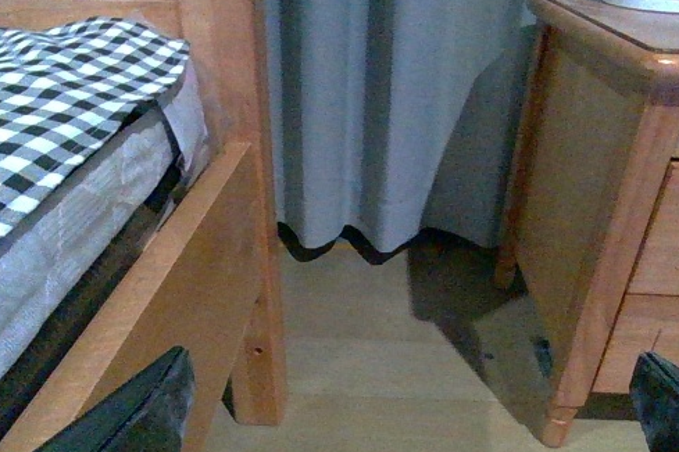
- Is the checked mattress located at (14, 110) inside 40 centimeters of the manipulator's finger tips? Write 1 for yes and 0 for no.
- 1
